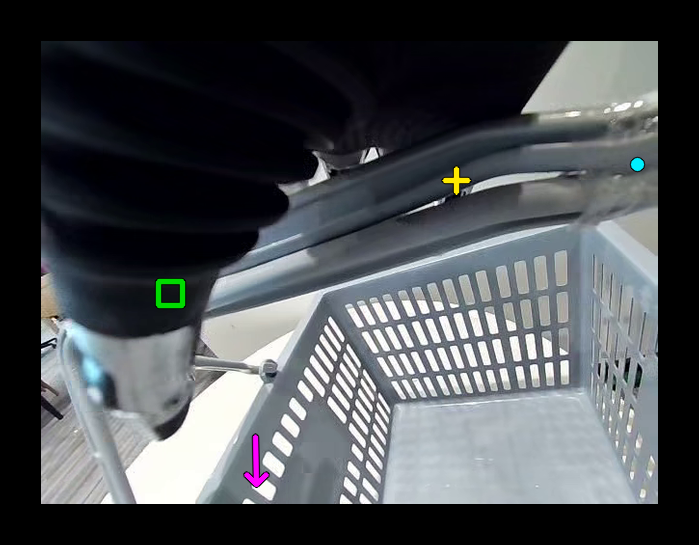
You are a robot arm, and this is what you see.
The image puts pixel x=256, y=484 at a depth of 19.2 centimetres.
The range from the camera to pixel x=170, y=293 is 6.8 centimetres.
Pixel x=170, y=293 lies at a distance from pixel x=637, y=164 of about 11.0 centimetres.
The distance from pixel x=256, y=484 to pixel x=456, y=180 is 21.5 centimetres.
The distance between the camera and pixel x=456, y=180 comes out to 7.6 centimetres.
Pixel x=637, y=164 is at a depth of 6.3 centimetres.
